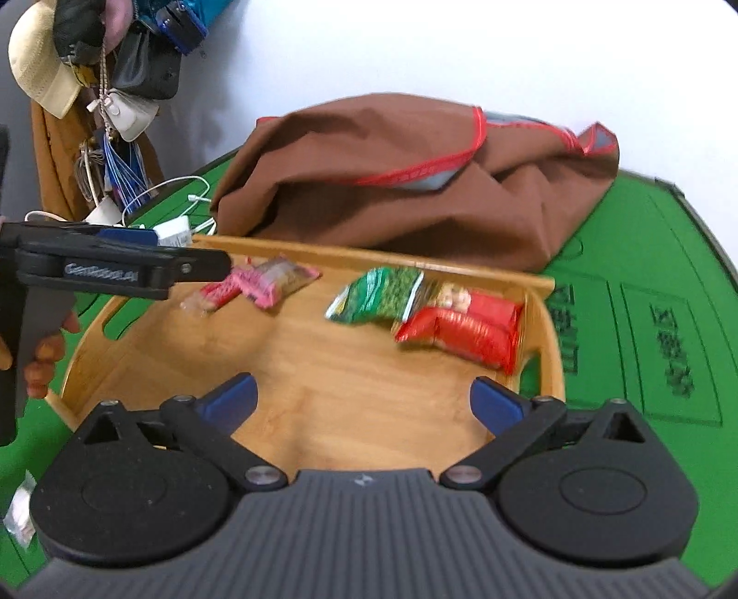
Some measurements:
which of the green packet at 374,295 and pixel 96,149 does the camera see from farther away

pixel 96,149

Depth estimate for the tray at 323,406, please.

8.2 inches

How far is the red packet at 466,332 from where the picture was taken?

8.3 inches

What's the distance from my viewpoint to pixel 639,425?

2.5 inches

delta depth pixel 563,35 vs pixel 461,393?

8.6 inches

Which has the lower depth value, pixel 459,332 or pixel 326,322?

pixel 459,332

